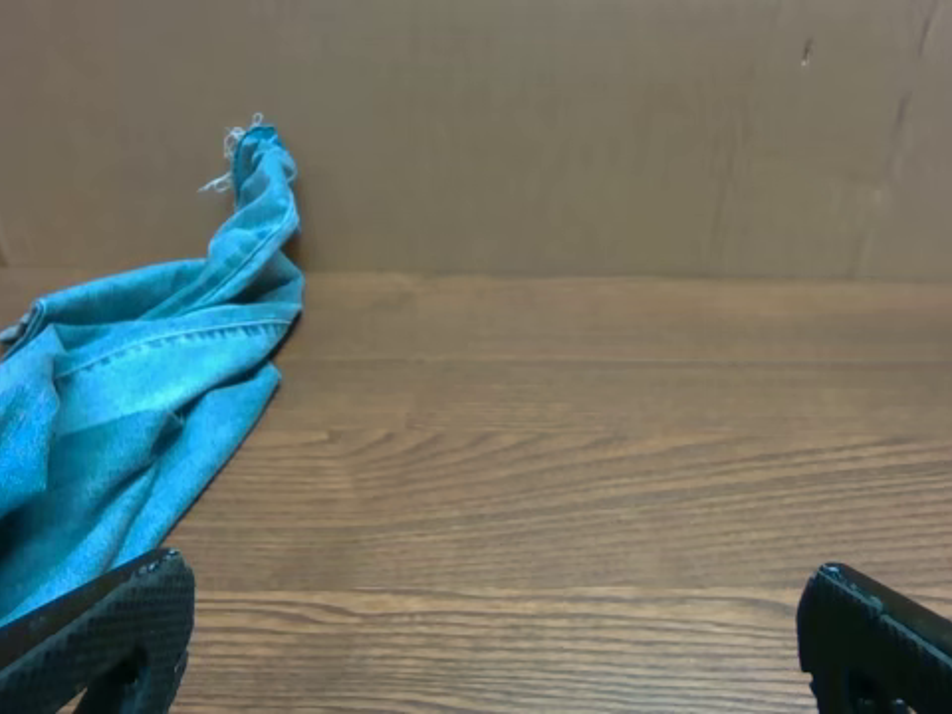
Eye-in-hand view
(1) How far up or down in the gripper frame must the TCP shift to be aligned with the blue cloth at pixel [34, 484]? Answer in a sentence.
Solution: The up/down move of the end effector in its own frame that lines it up with the blue cloth at pixel [34, 484] is 3.1 in down.
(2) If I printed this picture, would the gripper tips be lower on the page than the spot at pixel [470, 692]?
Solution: No.
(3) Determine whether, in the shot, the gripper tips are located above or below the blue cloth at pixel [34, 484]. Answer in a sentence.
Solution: The gripper tips appear below the blue cloth at pixel [34, 484] in the shot.
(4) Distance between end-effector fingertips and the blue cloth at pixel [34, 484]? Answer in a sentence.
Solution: The blue cloth at pixel [34, 484] sits 9.1 in from the gripper's fingertips.
